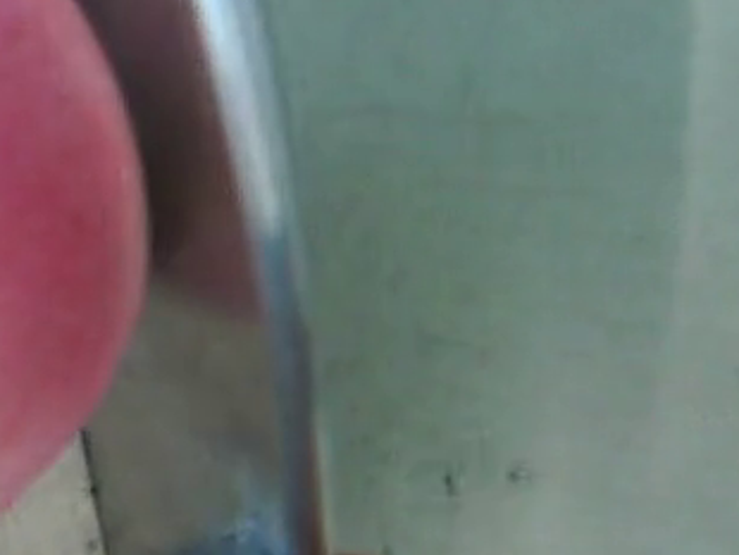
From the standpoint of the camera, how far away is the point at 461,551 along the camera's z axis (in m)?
0.180

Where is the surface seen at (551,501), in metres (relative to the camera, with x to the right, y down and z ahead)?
(0.026, 0.032, 0.166)

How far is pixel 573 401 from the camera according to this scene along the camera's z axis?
161mm

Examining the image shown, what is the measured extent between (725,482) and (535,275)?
37 millimetres

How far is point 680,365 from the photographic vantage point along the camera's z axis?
149mm

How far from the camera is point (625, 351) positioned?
15.4 cm

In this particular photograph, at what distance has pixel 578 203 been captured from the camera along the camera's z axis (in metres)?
0.156

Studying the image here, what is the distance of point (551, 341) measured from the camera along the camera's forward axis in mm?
162

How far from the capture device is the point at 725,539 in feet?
0.485

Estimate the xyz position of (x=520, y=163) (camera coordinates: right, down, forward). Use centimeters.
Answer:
(2.0, -1.5, 16.1)

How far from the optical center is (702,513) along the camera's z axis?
150 mm

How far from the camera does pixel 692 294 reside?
14.6 centimetres

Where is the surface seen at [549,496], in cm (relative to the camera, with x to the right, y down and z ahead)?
(2.5, 3.1, 16.6)
